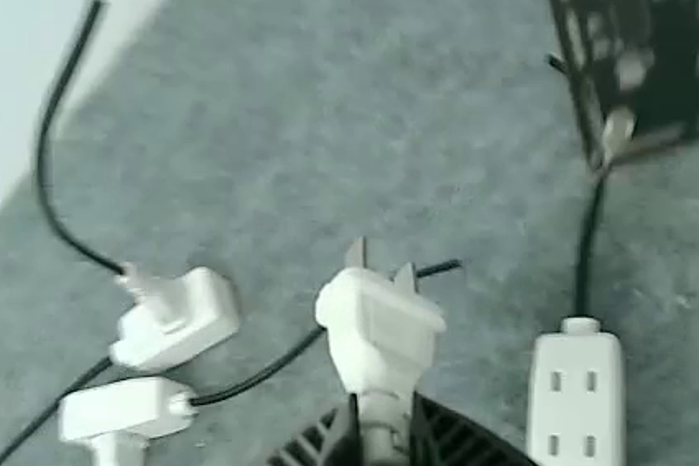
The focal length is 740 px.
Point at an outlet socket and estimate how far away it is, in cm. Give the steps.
Position in the image: (578, 405)
Edges: (528, 400), (624, 400)
Span in pixels = 624 - 528 = 96 px
True span ≈ 3.2 cm
Depth = focal length · true span / span in pixels = 740 · 3.2 / 96 = 24.7 cm
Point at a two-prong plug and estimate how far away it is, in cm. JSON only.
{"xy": [379, 325], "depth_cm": 13.7}
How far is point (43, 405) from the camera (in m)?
0.37
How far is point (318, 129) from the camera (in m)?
0.36
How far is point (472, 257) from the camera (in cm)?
30.4
